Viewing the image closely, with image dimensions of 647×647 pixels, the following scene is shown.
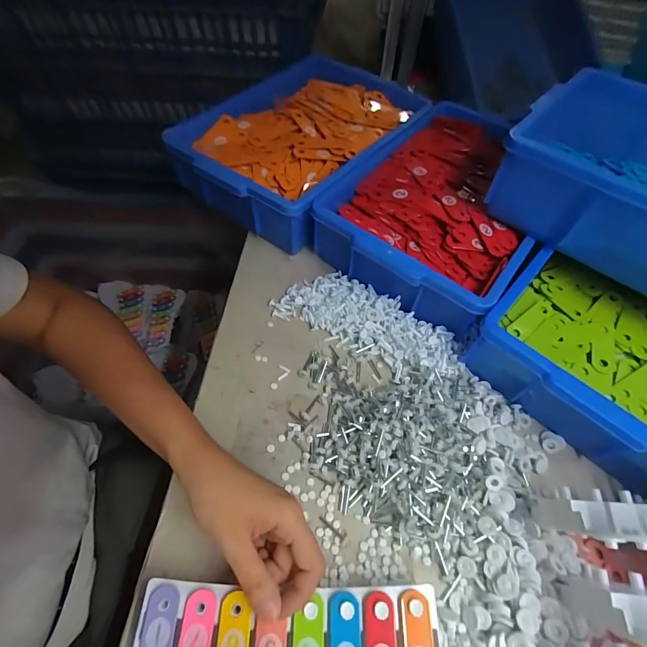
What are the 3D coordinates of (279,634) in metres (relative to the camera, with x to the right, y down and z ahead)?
(-0.032, 0.231, 0.265)

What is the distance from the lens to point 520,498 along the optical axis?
347 mm

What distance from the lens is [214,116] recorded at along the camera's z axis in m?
0.535

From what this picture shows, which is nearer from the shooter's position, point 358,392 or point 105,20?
point 358,392

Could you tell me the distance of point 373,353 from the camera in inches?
17.11

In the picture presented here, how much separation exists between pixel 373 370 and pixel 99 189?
3.333 feet

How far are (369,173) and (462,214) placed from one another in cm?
13.9

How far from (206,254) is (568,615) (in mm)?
1073

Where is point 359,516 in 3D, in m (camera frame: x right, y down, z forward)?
(0.035, 0.185, 0.342)

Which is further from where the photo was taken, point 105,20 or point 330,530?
point 105,20

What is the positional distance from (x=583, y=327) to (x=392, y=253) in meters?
0.239

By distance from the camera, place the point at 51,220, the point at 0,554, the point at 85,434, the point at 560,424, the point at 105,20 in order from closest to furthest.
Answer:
the point at 0,554
the point at 560,424
the point at 85,434
the point at 105,20
the point at 51,220

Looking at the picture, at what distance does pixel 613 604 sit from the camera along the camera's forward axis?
242 millimetres

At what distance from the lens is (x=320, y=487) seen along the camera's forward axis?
0.352m

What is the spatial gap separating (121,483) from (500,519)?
397 mm

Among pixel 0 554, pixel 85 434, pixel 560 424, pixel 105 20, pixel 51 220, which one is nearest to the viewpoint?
pixel 0 554

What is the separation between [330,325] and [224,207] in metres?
0.248

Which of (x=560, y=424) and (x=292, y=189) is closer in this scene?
(x=560, y=424)

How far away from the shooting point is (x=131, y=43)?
781mm

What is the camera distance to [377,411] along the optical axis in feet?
1.217

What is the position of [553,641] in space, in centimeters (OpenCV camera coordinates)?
(17.5, 24.2, 27.0)

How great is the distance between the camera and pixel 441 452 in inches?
13.57

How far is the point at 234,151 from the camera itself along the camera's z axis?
20.53 inches
